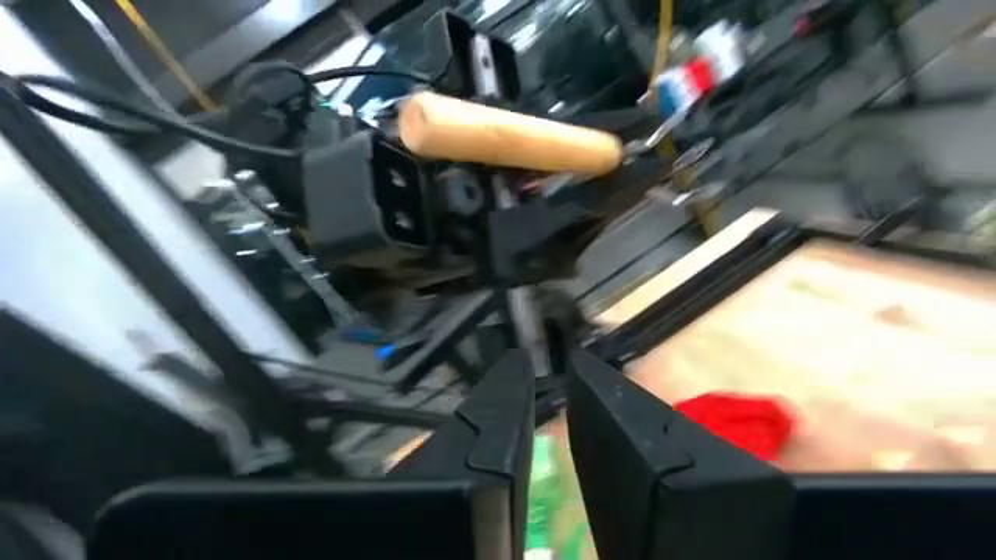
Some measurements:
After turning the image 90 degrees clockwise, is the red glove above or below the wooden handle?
Below.
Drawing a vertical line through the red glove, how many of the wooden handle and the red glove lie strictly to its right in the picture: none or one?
None.
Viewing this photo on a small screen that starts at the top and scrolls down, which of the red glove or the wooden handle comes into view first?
The wooden handle.
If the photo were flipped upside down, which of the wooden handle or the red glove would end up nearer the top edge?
The red glove.
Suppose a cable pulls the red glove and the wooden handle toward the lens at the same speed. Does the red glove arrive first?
No.
